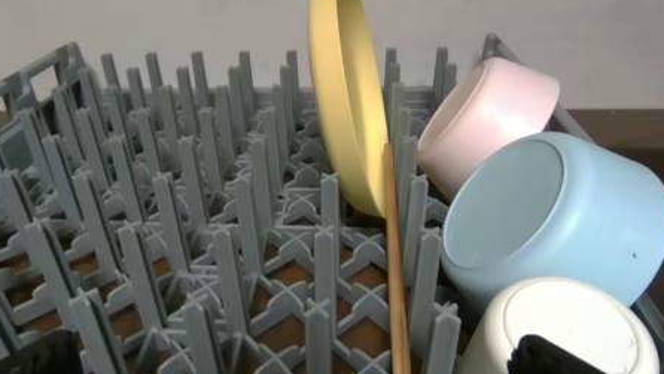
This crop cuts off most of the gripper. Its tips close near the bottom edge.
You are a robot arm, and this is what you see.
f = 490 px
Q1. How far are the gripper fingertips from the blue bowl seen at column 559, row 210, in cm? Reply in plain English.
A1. Straight-line range from the fingertips to the blue bowl seen at column 559, row 210: 17.6 centimetres.

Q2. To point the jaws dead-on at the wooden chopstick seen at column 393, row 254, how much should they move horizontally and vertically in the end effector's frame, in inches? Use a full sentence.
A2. The in-plane displacement from the gripper axis to the wooden chopstick seen at column 393, row 254 amounts to 2.4 inches to the right and 3.8 inches down.

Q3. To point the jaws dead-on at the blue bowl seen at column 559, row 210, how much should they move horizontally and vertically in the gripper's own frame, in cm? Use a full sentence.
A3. Aligning the claw with the blue bowl seen at column 559, row 210 in the gripper frame takes 12.0 centimetres to the right and 3.5 centimetres down.

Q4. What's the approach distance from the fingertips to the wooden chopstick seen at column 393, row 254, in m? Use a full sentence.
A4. The approach depth from the fingertips to the wooden chopstick seen at column 393, row 254 is about 0.182 metres.

